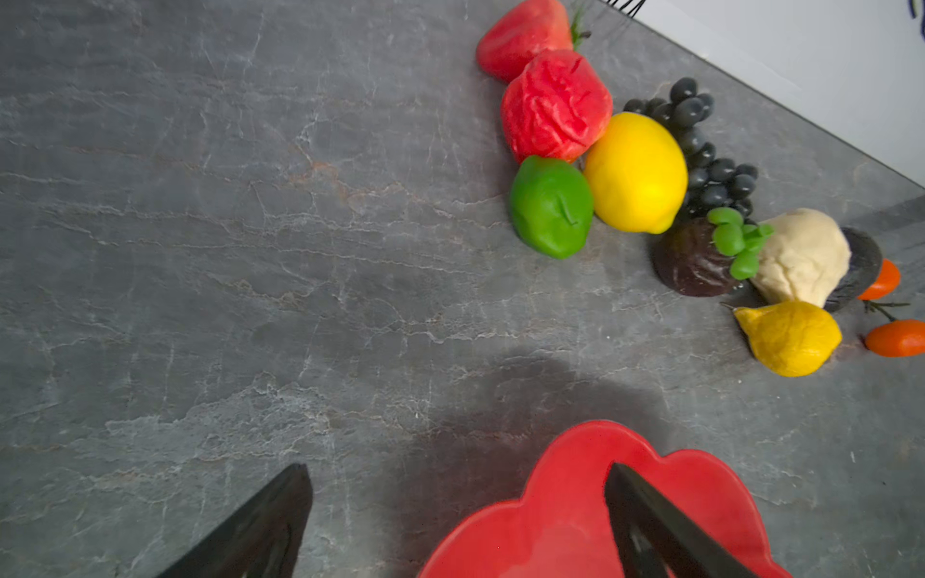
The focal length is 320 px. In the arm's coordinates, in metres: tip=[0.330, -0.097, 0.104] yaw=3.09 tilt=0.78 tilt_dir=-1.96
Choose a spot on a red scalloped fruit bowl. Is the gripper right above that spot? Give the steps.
Red scalloped fruit bowl: pixel (544, 534)
Going straight down, the gripper lands at: (402, 435)
Error right in the picture ~ 0.089 m
Error up in the picture ~ -0.057 m
Picture right, in the arm's axes = (cos(yaw), sin(yaw)) = (cos(3.09), sin(3.09)) = (-0.999, 0.052)
Picture up, in the arm's axes = (-sin(yaw), cos(yaw)) = (-0.052, -0.999)
Move = error right * picture right + error up * picture up = 0.089 * (-0.999, 0.052) + (-0.057) * (-0.052, -0.999) = (-0.086, 0.062) m
Goal = tip + move = (0.330, -0.097) + (-0.086, 0.062) = (0.244, -0.035) m
Distance to move = sqrt((-0.086)**2 + 0.062**2) = 0.106 m
Lined up (within 0.02 m)? 0.106 >= 0.02, so no
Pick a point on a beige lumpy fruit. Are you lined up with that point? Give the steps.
Beige lumpy fruit: pixel (804, 257)
Going straight down, the gripper lands at: (402, 435)
Error right in the picture ~ 0.316 m
Error up in the picture ~ 0.117 m
Picture right, in the arm's axes = (cos(yaw), sin(yaw)) = (cos(3.09), sin(3.09)) = (-0.999, 0.052)
Picture up, in the arm's axes = (-sin(yaw), cos(yaw)) = (-0.052, -0.999)
Move = error right * picture right + error up * picture up = 0.316 * (-0.999, 0.052) + 0.117 * (-0.052, -0.999) = (-0.322, -0.100) m
Goal = tip + move = (0.330, -0.097) + (-0.322, -0.100) = (0.008, -0.197) m
Distance to move = sqrt((-0.322)**2 + (-0.100)**2) = 0.337 m
Lined up (within 0.02 m)? 0.337 >= 0.02, so no
